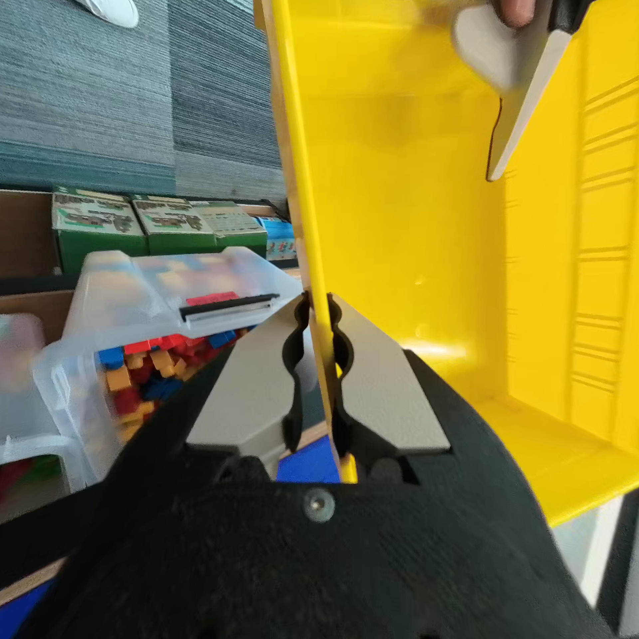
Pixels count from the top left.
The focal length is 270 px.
Please report the distance between the lens and point [350, 367]. (in centimeters) Leave out the unit.
Answer: 8.7
From the camera's viewpoint, is point [121, 247] closer in than point [271, 439]?
Answer: No.
Point [407, 398]: less than 10 cm from camera?
Answer: Yes.
Does point [19, 319] appear deeper in the image than point [590, 465]?
Answer: Yes.
Point [590, 465] to point [121, 247], how far, in centimeters? Leave out the unit.
Answer: 96.2
